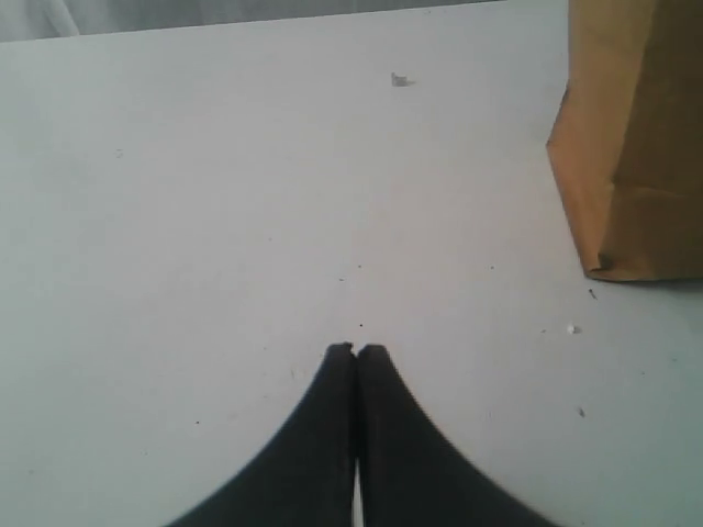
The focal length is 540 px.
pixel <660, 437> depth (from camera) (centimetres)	24.2
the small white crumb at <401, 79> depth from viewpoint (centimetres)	53.3
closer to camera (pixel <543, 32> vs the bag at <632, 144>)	bag at <632, 144>
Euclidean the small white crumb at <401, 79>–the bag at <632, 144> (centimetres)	31.3
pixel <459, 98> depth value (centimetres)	49.2
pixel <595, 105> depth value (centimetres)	28.3
